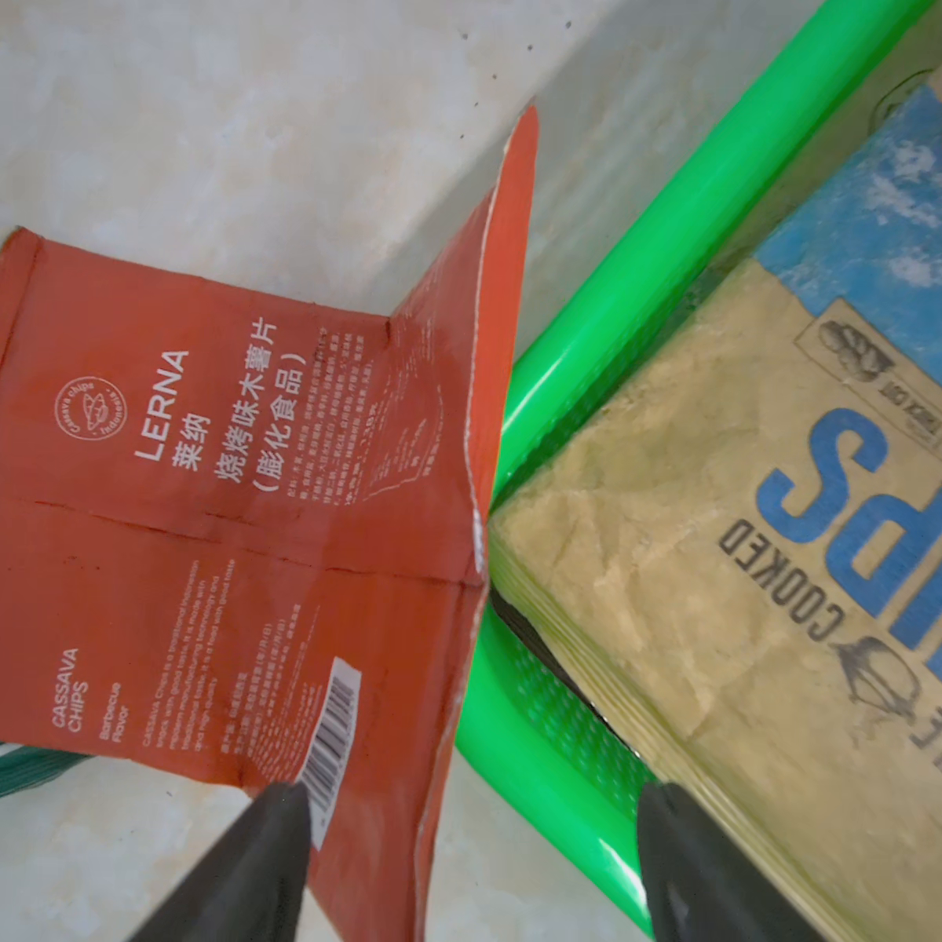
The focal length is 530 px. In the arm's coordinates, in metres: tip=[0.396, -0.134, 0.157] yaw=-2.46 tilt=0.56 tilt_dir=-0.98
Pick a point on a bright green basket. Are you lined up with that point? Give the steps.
Bright green basket: pixel (536, 743)
Where the gripper would land: (438, 653)
Gap right in the image ≈ 0.026 m
Gap up in the image ≈ -0.011 m
Image right, in the arm's axes = (cos(yaw), sin(yaw)) = (cos(-2.46), sin(-2.46)) = (-0.777, -0.630)
Image up, in the arm's axes = (-sin(yaw), cos(yaw)) = (0.630, -0.777)
Move = gap right * image right + gap up * image up = 0.026 * (-0.777, -0.630) + (-0.011) * (0.630, -0.777) = (-0.027, -0.008) m
Target = tip + move = (0.396, -0.134) + (-0.027, -0.008) = (0.369, -0.142) m
Distance to move = sqrt((-0.027)^2 + (-0.008)^2) = 0.028 m
Lined up (within 0.02 m)? 0.028 >= 0.02, so no
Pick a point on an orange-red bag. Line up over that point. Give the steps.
Orange-red bag: pixel (196, 574)
Where the gripper would land: (438, 653)
Gap right in the image ≈ -0.101 m
Gap up in the image ≈ 0.031 m
Image right, in the arm's axes = (cos(yaw), sin(yaw)) = (cos(-2.46), sin(-2.46)) = (-0.777, -0.630)
Image up, in the arm's axes = (-sin(yaw), cos(yaw)) = (0.630, -0.777)
Move = gap right * image right + gap up * image up = -0.101 * (-0.777, -0.630) + 0.031 * (0.630, -0.777) = (0.098, 0.040) m
Target = tip + move = (0.396, -0.134) + (0.098, 0.040) = (0.494, -0.094) m
Distance to move = sqrt(0.098^2 + 0.040^2) = 0.106 m
Lined up before the move (within 0.02 m)? 0.106 >= 0.02, so no
